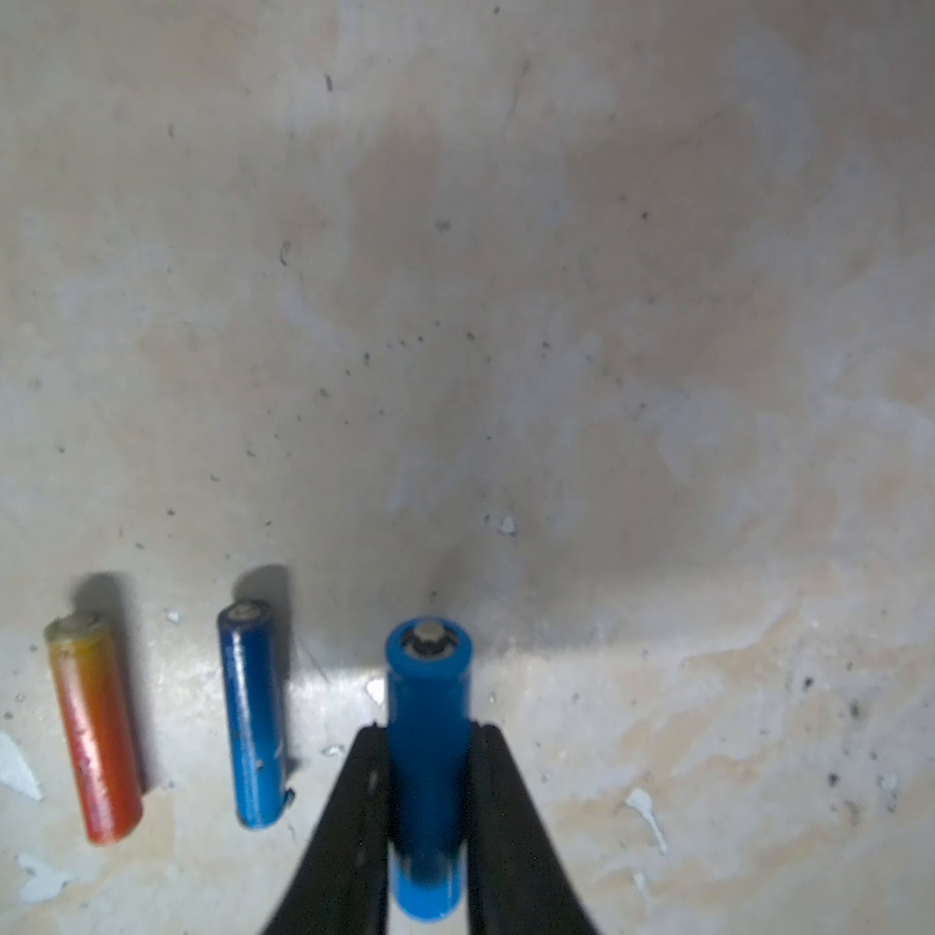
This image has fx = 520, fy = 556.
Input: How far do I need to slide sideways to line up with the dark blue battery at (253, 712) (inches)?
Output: left: 1
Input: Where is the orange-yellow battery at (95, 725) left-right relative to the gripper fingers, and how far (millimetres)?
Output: left: 58
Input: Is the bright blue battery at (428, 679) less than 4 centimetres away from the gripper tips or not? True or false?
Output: true
